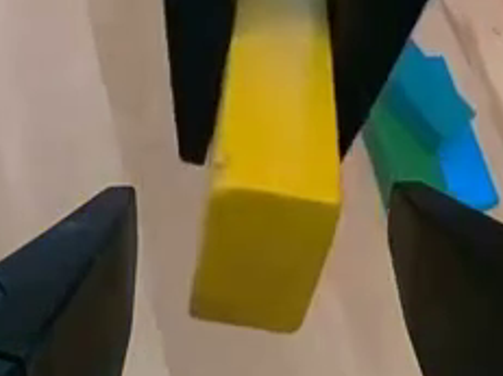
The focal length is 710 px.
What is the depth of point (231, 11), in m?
0.102
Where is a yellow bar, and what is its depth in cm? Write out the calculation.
Pixel: (275, 168)
Edges: (219, 116), (336, 133)
Size in the image = √((336 − 219)² + (133 − 116)²) = 118 px
Physical size ≈ 1.4 cm
Depth = focal length × physical size / size in the image = 710 × 1.4 / 118 = 8.4 cm
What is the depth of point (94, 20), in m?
0.313
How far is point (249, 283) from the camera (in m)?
0.084
